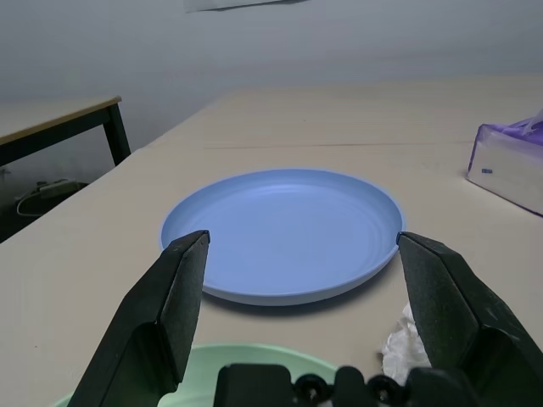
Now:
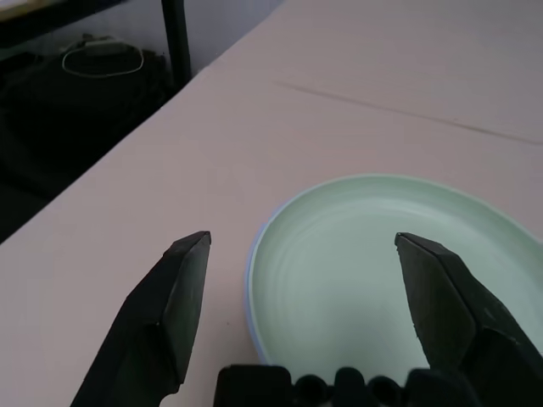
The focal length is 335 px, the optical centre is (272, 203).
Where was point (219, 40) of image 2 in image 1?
hidden
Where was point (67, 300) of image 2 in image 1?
[16, 288]
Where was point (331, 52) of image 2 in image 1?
[238, 124]
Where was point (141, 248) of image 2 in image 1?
[83, 248]
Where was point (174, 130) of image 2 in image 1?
[111, 184]
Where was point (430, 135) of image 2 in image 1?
[314, 150]
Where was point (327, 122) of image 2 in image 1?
[234, 158]
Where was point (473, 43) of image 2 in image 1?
[346, 102]
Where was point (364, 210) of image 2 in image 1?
[258, 188]
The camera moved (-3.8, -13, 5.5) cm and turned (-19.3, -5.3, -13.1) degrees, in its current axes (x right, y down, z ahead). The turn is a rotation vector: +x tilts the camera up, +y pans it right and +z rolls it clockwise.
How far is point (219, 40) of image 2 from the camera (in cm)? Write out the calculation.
Same point in image 1: hidden, so can't triangulate
Estimated depth ≈ 156.8 cm
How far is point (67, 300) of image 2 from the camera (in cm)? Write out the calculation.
Same point in image 1: (16, 288)
Lens distortion: small
With the camera's turn undone = (16, 288) rotated by (19.3, 5.3, 13.1) degrees = (63, 120)
Shift in y = 120 − 300 = -180 px
Pixels from centre = 120 − 203 = -83 px
Depth = (focal length × move down − pixels from centre × move ahead) / shift = (335 × (-13) − (-83) × 5.5) / (-180) = (-4355 − (-456.5)) / (-180) = -3898.5 / (-180) = 21.7 cm
